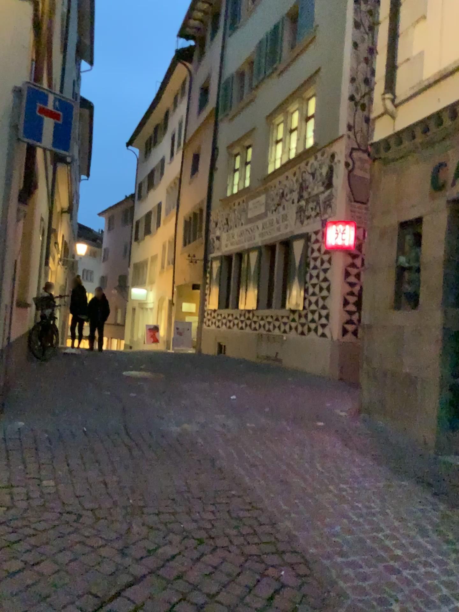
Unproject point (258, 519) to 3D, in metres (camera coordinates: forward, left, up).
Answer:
(3.18, -0.19, -1.39)

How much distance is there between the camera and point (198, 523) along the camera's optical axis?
119 inches

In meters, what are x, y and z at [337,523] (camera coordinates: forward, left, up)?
(3.25, -0.70, -1.45)

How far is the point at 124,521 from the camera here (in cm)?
291

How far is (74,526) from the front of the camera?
9.10 ft

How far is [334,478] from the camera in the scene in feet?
13.2

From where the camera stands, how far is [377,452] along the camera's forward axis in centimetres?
473

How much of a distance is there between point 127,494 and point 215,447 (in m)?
1.37

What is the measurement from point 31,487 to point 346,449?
286 cm

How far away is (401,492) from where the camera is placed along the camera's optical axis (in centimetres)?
385

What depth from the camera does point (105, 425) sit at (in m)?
4.74

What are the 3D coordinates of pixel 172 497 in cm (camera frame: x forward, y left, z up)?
(334, 38, -132)

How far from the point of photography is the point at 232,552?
273 cm

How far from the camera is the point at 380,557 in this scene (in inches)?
114
